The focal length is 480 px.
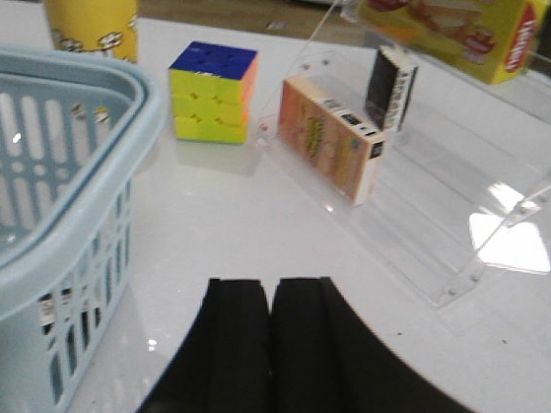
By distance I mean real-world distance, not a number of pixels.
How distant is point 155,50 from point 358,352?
801mm

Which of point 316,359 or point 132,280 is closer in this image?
point 316,359

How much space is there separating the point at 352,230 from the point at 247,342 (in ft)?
1.400

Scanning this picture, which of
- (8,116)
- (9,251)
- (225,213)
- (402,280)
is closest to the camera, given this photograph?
(9,251)

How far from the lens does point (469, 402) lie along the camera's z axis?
37.4 cm

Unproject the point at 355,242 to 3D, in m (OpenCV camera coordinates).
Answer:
(0.080, 0.036, 0.494)

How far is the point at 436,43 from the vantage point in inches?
18.99

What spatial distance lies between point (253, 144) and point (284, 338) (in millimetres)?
533

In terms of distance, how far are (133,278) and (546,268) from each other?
0.396m

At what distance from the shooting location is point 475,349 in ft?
1.347

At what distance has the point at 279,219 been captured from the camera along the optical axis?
20.10 inches

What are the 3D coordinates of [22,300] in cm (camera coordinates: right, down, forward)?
(-10.3, 3.8, 19.8)

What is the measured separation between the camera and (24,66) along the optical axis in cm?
34.1

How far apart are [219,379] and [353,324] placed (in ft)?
0.092

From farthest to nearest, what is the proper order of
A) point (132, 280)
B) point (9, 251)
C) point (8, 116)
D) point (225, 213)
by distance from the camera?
1. point (225, 213)
2. point (132, 280)
3. point (8, 116)
4. point (9, 251)

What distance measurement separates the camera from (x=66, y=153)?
376 millimetres

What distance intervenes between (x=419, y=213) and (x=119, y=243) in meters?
0.323

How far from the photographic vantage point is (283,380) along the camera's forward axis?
0.081m

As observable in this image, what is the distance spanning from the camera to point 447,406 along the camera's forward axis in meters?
0.071

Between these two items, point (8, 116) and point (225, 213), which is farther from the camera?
point (225, 213)

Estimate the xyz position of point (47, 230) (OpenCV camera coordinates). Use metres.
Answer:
(-0.101, 0.010, 0.214)

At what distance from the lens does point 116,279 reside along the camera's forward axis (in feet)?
1.256
